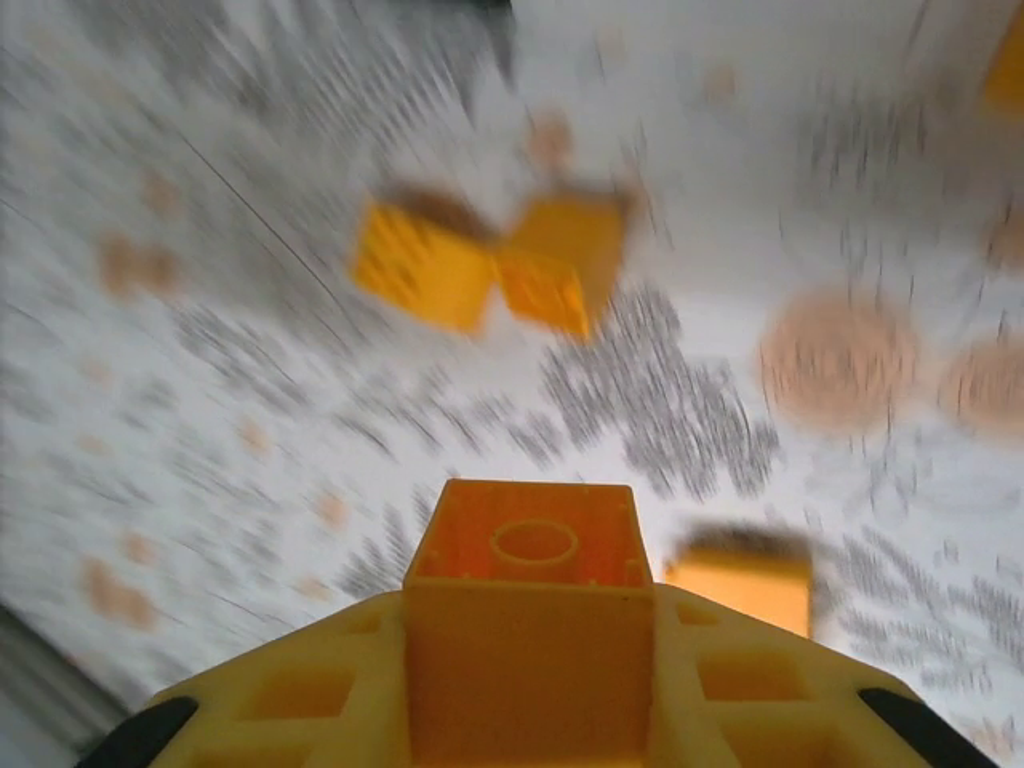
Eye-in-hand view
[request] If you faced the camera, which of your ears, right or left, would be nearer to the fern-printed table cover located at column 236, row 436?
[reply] right
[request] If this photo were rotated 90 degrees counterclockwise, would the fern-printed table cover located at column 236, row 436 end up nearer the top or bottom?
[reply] bottom
